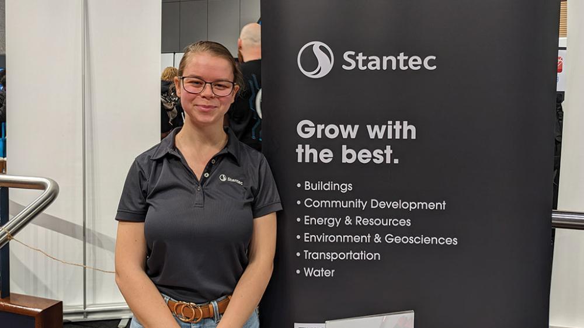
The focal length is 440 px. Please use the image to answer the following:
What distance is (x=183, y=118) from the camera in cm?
274

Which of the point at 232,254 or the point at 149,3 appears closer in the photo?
the point at 232,254

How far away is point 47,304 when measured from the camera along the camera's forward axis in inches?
82.9

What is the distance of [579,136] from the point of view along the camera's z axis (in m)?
2.41

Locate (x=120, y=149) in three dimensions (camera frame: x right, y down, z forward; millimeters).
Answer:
(-1093, -95, 2793)

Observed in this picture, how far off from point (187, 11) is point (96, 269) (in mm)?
1846

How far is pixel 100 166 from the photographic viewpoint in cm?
281

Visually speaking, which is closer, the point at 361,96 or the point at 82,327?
the point at 361,96

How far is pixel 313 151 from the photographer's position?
4.40 feet

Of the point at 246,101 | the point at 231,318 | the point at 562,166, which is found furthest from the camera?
the point at 562,166

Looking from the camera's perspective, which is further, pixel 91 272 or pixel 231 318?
pixel 91 272

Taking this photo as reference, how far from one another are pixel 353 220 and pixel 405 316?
0.33 metres

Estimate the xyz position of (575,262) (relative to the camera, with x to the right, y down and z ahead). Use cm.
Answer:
(161, 56, 249)

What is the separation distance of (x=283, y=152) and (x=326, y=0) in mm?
473

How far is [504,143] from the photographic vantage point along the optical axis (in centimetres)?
127

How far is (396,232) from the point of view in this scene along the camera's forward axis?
4.35 ft

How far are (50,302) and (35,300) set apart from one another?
87mm

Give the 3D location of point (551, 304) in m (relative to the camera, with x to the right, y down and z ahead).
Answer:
(1.51, 0.82, 2.55)

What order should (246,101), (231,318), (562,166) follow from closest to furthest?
1. (231,318)
2. (246,101)
3. (562,166)

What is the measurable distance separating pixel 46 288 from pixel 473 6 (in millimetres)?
3009

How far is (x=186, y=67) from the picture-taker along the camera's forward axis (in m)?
1.25

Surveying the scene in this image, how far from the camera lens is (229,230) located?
1.24m

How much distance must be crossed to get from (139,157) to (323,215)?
580 mm
